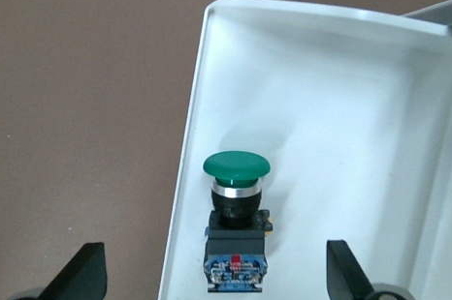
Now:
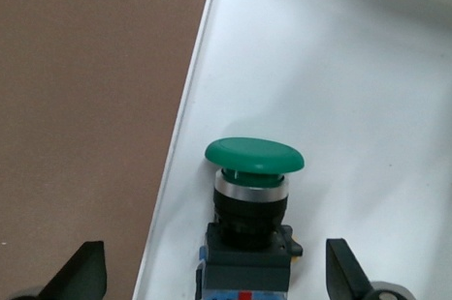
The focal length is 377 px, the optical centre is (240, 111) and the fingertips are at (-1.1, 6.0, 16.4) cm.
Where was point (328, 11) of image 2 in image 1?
[286, 56]
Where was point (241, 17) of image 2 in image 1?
[226, 63]
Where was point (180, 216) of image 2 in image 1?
[194, 205]
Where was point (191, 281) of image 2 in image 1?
[202, 249]
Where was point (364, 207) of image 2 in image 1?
[323, 194]
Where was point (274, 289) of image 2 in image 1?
[255, 253]
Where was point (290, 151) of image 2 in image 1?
[261, 161]
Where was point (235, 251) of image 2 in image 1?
[227, 229]
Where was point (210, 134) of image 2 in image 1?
[208, 149]
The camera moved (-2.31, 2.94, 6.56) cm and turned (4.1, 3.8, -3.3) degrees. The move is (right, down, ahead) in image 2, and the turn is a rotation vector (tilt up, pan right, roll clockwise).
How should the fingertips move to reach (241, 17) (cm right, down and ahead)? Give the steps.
Same point in image 1: (226, 63)
Lens distortion: small
Without the rotation = (226, 63) rotated by (-4.1, -3.8, 3.3) degrees = (203, 89)
Parallax in y = 89 - 17 = 72 px
Pixels from centre = 89 - 111 = -22 px
Depth = (focal length * move down - pixels from centre * move ahead) / parallax = (377 * 2.94 - (-22) * 6.56) / 72 = (1108.38 - (-144.32)) / 72 = 1252.7 / 72 = 17.4 cm
Right of the camera = (x - centre x) * depth / focal length = (241 - 240) * 17.4 / 377 = 0.0 cm
Down from the camera = (y - centre y) * depth / focal length = (17 - 111) * 17.4 / 377 = -4.3 cm
Offset = (right, down, depth) - fingertips = (0.0, -4.3, 17.4) - (-1.1, 6.0, 16.4) = (1.1, -10.3, 1.0) cm
Is that point where the fingertips would close? no
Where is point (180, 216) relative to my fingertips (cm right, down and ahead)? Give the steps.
Same point in image 1: (194, 205)
Lens distortion: small
Without the rotation = (194, 205) rotated by (-4.1, -3.8, 3.3) degrees = (161, 232)
Parallax in x = 161 - 180 = -19 px
Pixels from centre = 161 - 240 = -79 px
Depth = (focal length * move right - pixels from centre * move ahead) / parallax = (377 * (-2.31) - (-79) * 6.56) / (-19) = (-870.87 - (-518.24)) / (-19) = -352.63 / (-19) = 18.6 cm
Right of the camera = (x - centre x) * depth / focal length = (180 - 240) * 18.6 / 377 = -3.0 cm
Down from the camera = (y - centre y) * depth / focal length = (216 - 111) * 18.6 / 377 = 5.2 cm
Offset = (right, down, depth) - fingertips = (-3.0, 5.2, 18.6) - (-1.1, 6.0, 16.4) = (-1.9, -0.8, 2.2) cm
Is that point where the fingertips would close? no
